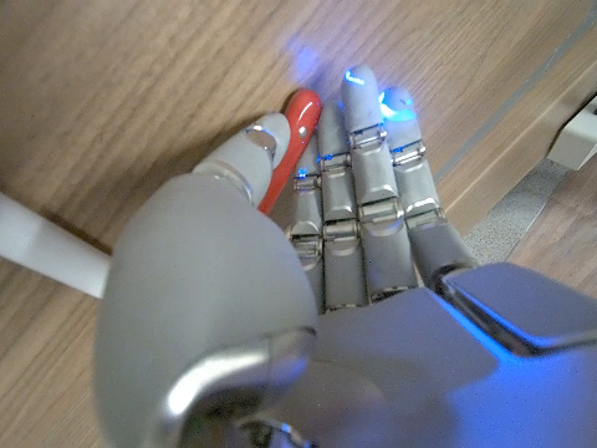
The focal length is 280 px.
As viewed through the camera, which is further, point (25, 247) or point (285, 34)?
point (285, 34)

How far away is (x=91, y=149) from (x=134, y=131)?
13 millimetres

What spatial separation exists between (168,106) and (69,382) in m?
0.122

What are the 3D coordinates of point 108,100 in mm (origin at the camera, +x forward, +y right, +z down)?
(73, -54, -32)

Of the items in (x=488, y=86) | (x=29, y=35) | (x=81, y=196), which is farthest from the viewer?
(x=488, y=86)

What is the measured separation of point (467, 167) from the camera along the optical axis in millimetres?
231

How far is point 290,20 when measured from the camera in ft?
0.308

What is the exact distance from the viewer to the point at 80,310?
0.098 meters

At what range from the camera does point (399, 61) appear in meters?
0.132

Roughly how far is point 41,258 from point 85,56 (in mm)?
56

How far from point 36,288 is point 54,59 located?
6.9 centimetres

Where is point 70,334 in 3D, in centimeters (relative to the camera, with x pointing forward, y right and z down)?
(10.0, -9.3, 4.1)

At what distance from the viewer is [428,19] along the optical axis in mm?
130

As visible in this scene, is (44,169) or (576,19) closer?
(44,169)

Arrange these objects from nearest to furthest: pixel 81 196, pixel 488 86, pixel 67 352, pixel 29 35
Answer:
1. pixel 29 35
2. pixel 81 196
3. pixel 67 352
4. pixel 488 86

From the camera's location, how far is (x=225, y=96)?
9.3 centimetres

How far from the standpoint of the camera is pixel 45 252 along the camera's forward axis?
0.251 feet

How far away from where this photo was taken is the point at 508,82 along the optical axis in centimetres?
19.9

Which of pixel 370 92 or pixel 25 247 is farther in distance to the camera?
pixel 370 92

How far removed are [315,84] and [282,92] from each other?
0.014 metres

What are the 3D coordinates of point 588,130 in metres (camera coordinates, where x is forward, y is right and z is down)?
(0.337, 0.304, -0.090)

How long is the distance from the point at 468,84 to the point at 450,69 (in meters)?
0.024

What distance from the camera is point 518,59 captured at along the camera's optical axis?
19.1 cm
